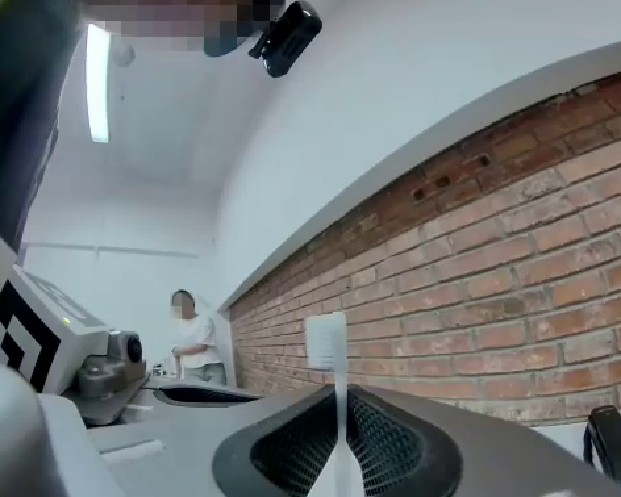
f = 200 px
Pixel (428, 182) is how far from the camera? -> 48.1 centimeters.
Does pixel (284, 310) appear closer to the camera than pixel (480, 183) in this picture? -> no
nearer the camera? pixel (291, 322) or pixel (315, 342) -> I'd say pixel (315, 342).
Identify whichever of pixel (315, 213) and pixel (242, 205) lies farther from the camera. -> I think pixel (242, 205).
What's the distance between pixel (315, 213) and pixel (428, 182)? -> Roughly 35.8 centimeters in a straight line.
